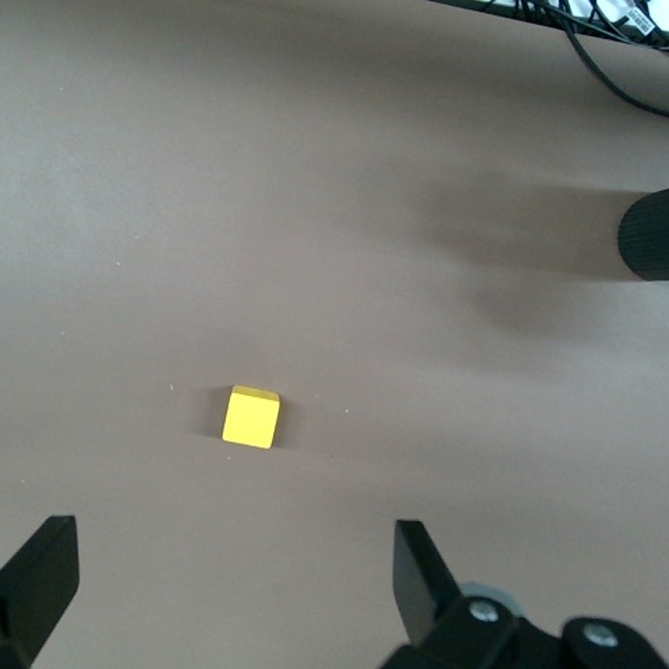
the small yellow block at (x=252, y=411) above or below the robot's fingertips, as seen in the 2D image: above
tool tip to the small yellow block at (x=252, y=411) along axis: 37.1 centimeters
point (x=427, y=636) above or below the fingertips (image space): below
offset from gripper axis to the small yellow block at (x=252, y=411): left by 0.9 centimeters; down by 5.8 centimeters
